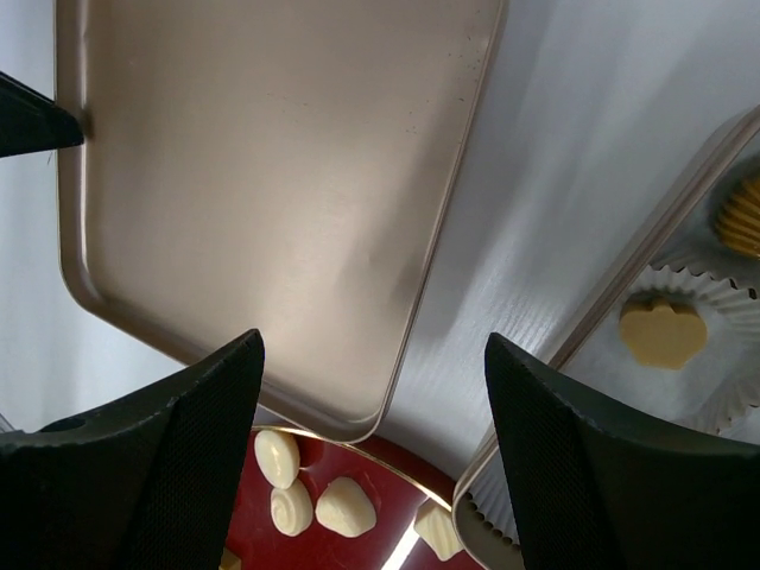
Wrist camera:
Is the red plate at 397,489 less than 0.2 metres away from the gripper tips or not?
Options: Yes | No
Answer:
Yes
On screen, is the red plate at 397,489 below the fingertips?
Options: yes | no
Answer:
yes
